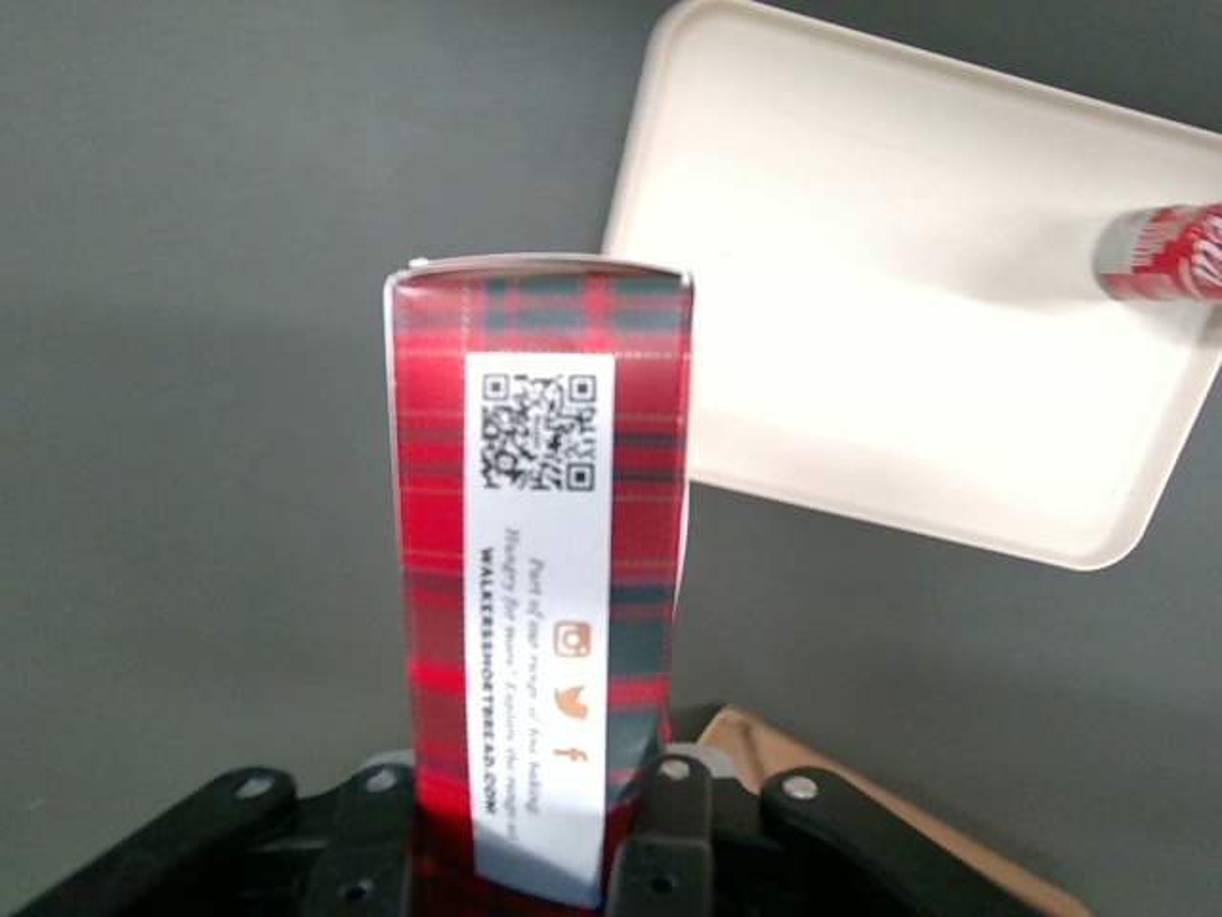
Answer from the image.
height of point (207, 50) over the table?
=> about 0.0cm
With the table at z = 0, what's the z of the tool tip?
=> about 31.0cm
